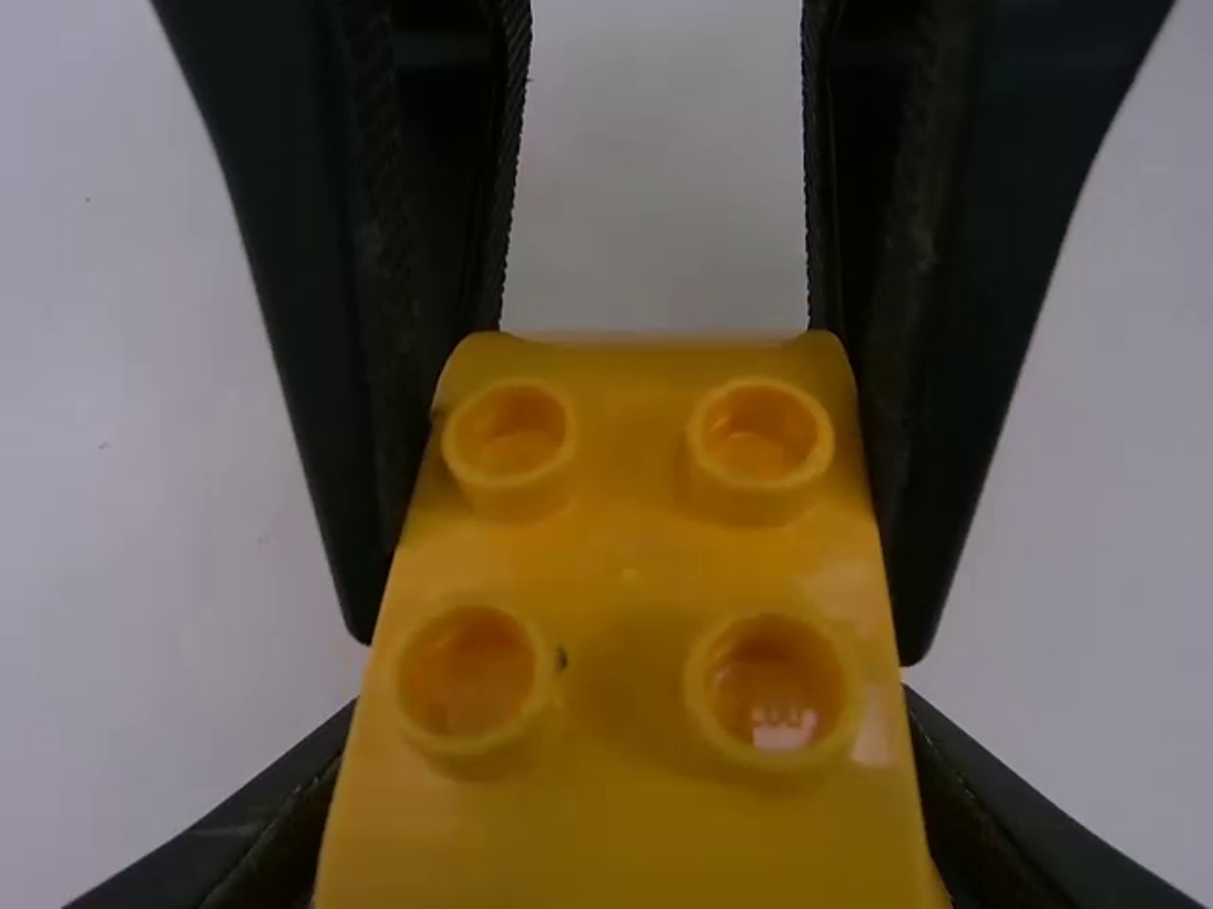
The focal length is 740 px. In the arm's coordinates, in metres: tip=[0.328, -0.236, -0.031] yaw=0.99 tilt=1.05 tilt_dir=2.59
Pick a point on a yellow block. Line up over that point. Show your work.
Yellow block: pixel (635, 570)
Where the gripper would land: (626, 729)
Gap right in the picture ≈ 0.004 m
Gap up in the picture ≈ -0.002 m
Picture right, in the arm's axes = (cos(yaw), sin(yaw)) = (cos(0.99), sin(0.99)) = (0.549, 0.836)
Picture up, in the arm's axes = (-sin(yaw), cos(yaw)) = (-0.836, 0.549)
Move = gap right * picture right + gap up * picture up = 0.004 * (0.549, 0.836) + (-0.002) * (-0.836, 0.549) = (0.004, 0.002) m
Goal = tip + move = (0.328, -0.236) + (0.004, 0.002) = (0.332, -0.234) m
Length of the move = sqrt(0.004^2 + 0.002^2) = 0.004 m
Already lined up (within 0.02 m)? 0.004 < 0.02, so yes
